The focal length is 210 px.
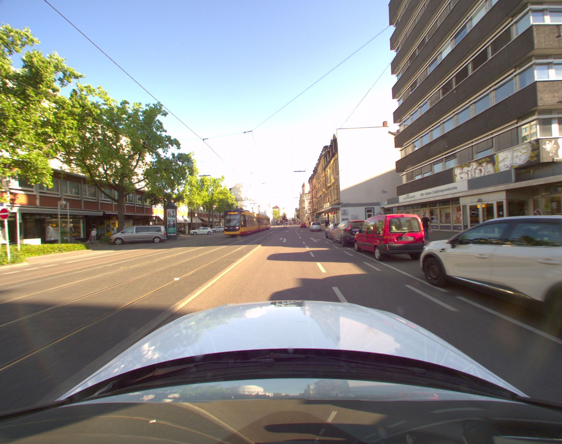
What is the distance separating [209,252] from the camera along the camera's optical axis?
42.1 feet

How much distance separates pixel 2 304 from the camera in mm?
5012

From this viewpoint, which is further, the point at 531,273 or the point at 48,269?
the point at 48,269

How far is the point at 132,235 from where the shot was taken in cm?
2243

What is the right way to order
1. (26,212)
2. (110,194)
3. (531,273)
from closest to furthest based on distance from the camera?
(531,273) → (26,212) → (110,194)

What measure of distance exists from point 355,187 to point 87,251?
106 feet

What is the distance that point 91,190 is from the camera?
27.1m

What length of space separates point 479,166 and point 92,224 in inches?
1962

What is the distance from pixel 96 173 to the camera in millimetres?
22647

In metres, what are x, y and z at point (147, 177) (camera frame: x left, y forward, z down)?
(17.51, 26.84, -5.47)

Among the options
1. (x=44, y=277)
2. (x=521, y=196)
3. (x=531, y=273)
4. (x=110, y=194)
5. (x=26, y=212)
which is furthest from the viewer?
(x=110, y=194)

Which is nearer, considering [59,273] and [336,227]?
[59,273]

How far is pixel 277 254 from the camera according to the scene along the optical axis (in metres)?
11.2

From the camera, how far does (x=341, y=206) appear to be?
107 feet

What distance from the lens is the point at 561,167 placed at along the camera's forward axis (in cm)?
1071

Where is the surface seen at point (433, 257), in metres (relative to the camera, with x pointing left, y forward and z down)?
(-3.54, 5.01, 0.86)

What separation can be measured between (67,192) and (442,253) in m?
33.9

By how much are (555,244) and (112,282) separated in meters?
9.87

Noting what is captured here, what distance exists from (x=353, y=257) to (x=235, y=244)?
1101 centimetres

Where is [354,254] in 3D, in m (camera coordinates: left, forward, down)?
(-3.48, 10.49, 1.66)

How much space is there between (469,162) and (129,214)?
41.9 meters

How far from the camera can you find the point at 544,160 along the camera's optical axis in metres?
11.0

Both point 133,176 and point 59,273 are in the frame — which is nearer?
point 59,273
